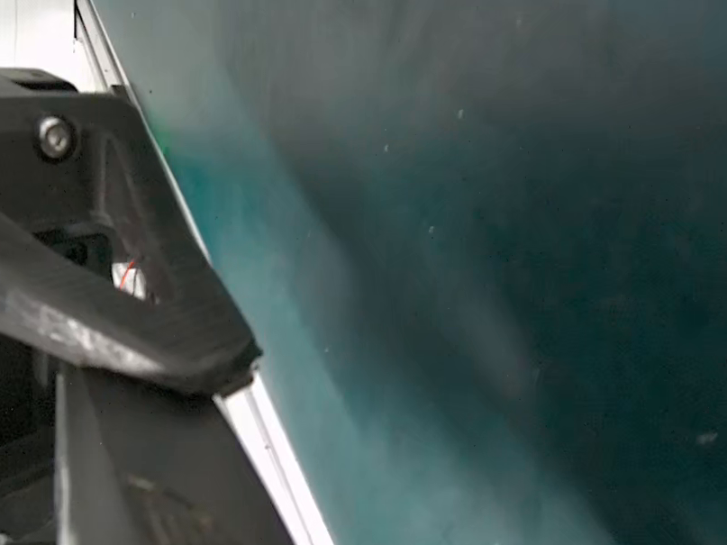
Tell me the distance between the camera and the spot at pixel [544, 158].
12.5 cm.
Which of the two, the spot at pixel [361, 256] or the spot at pixel [191, 404], is further from the camera?
The spot at pixel [361, 256].
Distance, the spot at pixel [544, 158] to the spot at pixel [683, 537]?
6.3 cm.
The spot at pixel [268, 247] and the spot at pixel [333, 1]: which of them is farther from the lens?
The spot at pixel [268, 247].
Taking 7.5 cm as the threshold, is the spot at pixel [683, 537] beyond it from the camera?
Yes.
How far off is the spot at pixel [217, 422] from whoever took this picture?
7.8 cm.
What distance is there between the spot at pixel [361, 256] and the spot at pixel [191, 404]?
9.9 cm.
How far apart, point to point, are the spot at pixel [333, 1] and the spot at pixel [268, 247]?
7.8 cm.
